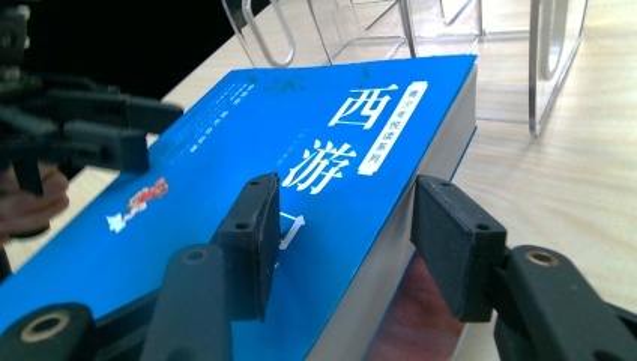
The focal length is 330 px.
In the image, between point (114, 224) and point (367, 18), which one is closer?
point (114, 224)

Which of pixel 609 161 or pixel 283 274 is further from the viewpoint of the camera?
pixel 609 161

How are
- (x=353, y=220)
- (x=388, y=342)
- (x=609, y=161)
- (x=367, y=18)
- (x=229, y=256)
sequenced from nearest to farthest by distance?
(x=229, y=256), (x=353, y=220), (x=388, y=342), (x=609, y=161), (x=367, y=18)

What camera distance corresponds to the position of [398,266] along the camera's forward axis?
102 millimetres

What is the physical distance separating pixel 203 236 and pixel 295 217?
1.62 inches

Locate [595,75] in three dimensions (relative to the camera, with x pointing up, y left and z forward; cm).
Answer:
(7.3, -19.5, 22.7)

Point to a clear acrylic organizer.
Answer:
[555,68]

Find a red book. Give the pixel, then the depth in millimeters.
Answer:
(406, 316), 163 millimeters

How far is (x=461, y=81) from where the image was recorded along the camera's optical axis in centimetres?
12.8

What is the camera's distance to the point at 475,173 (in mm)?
215

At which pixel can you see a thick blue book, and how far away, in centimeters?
[248,151], 16.1 centimeters

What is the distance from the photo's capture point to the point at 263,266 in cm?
7.2

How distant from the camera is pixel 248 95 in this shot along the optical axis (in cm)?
19.8

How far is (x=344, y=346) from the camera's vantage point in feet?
0.273

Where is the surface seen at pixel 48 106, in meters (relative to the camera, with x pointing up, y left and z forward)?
(0.047, 0.172, 0.208)

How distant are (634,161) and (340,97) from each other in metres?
0.169

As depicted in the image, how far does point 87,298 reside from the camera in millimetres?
117

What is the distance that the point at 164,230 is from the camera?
138 millimetres

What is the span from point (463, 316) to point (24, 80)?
28.0 cm

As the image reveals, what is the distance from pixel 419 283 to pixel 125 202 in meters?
0.160
